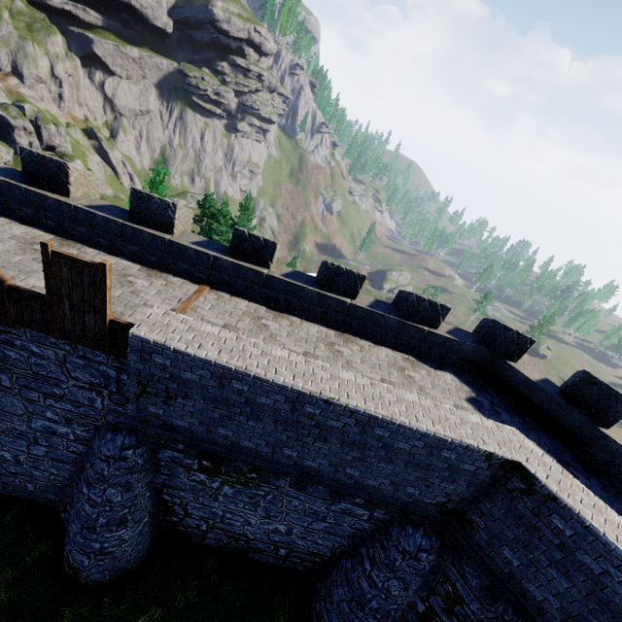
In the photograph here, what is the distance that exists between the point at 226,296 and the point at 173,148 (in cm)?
8144

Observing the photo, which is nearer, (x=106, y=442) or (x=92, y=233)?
(x=106, y=442)

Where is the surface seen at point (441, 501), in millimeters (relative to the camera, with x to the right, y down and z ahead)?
(3083, 4482, 7336)

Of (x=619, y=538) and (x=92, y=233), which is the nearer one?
(x=619, y=538)

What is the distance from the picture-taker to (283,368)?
624 centimetres

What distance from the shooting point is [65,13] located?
60.5 meters

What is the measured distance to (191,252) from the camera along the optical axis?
9086 mm

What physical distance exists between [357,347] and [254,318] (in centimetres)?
327

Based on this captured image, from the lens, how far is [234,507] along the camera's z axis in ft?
30.8

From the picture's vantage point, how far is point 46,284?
5.78 metres

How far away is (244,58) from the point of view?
245ft

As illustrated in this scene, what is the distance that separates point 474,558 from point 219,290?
9.65 metres

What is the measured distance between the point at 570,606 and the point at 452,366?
19.5 feet

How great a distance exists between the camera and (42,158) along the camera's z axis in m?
8.40

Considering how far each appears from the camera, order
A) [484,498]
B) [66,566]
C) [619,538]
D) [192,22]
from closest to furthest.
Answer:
[619,538] < [484,498] < [66,566] < [192,22]

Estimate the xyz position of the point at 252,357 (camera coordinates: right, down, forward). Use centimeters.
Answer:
(-117, 92, 621)

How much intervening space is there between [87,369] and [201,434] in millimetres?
2934

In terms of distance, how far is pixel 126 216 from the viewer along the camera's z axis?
362 inches

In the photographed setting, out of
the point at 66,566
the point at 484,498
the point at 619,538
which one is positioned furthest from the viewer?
the point at 66,566

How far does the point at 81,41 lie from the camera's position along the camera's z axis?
204ft

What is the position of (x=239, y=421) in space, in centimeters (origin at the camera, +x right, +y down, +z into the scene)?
(-152, 235, 662)

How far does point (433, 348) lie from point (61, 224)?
1196cm

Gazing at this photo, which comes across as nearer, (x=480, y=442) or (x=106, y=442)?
(x=480, y=442)
